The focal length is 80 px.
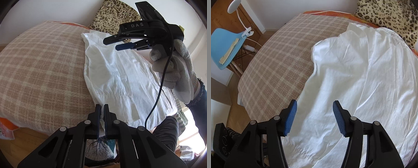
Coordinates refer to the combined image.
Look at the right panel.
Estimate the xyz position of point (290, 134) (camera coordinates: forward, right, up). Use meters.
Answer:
(0.156, -0.054, -0.112)

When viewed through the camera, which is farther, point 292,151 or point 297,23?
point 297,23

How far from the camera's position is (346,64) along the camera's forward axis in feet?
0.624

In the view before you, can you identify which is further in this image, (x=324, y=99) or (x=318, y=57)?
(x=318, y=57)

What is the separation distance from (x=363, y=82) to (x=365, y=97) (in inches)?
1.36

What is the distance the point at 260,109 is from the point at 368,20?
1.853 ft

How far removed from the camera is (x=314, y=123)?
157 millimetres

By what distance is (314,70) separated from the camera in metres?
0.198

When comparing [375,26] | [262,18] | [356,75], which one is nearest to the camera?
[356,75]

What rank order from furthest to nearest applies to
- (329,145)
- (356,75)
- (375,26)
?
(375,26) > (356,75) > (329,145)

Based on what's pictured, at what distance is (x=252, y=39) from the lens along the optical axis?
3.141 ft

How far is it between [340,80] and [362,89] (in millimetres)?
55

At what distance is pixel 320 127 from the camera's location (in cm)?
15.2

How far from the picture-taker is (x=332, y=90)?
0.176 meters

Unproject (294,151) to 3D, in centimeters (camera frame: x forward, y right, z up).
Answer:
(13.9, -4.4, -15.3)

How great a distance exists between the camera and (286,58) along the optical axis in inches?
9.57

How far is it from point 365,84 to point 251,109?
333mm

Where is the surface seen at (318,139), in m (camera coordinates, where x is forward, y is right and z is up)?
(0.143, 0.008, -0.113)

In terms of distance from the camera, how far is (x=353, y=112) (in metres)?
0.149

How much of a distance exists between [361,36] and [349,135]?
0.831 ft

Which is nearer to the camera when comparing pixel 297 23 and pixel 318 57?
pixel 318 57

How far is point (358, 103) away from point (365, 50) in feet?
0.463

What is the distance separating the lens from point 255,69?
0.852 feet
